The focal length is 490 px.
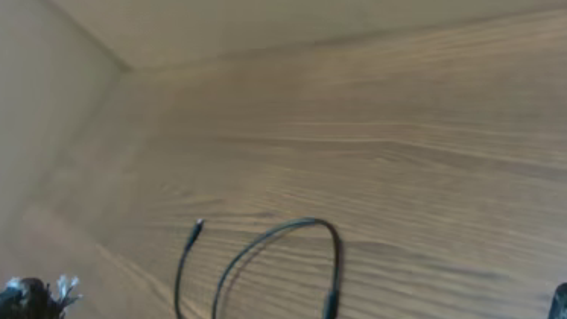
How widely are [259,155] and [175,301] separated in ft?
0.648

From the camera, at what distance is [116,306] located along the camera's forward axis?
659mm

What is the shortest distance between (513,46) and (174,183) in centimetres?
50.6

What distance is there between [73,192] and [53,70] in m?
0.356

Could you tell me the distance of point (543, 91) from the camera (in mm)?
399

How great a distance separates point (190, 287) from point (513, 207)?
0.364m

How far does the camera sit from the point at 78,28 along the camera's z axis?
1215 mm

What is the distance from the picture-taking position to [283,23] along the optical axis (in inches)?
27.79

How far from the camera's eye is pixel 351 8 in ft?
1.936

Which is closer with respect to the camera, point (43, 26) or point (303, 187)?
point (303, 187)

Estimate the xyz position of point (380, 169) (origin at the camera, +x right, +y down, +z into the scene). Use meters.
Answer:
(0.095, 0.009, 0.478)

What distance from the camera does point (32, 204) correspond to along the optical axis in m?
1.149

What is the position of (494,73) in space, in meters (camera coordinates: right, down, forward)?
(0.198, -0.080, 0.446)

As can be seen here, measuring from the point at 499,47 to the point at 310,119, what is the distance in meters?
0.234

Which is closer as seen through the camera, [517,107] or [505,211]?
[505,211]

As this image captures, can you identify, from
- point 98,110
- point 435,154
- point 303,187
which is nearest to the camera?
point 435,154

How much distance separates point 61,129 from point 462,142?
3.479 ft

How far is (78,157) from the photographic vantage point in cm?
113.2

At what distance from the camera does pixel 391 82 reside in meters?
0.541

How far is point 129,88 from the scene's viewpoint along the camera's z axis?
117.7 centimetres

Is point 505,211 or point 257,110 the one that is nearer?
point 505,211

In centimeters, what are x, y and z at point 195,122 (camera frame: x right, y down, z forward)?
(-14.4, -6.3, 82.4)

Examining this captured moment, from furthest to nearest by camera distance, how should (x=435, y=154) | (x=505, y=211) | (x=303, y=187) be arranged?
(x=303, y=187), (x=435, y=154), (x=505, y=211)
